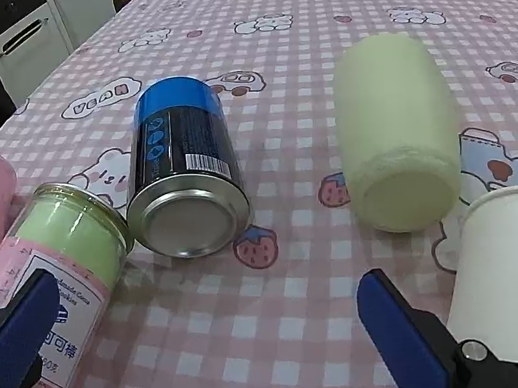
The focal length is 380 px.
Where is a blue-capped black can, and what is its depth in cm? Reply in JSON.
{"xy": [189, 206], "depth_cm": 18.6}
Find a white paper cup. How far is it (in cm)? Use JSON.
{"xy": [512, 299], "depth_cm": 9.6}
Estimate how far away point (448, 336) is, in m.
0.072
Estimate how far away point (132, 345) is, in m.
0.185
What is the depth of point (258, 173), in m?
0.261
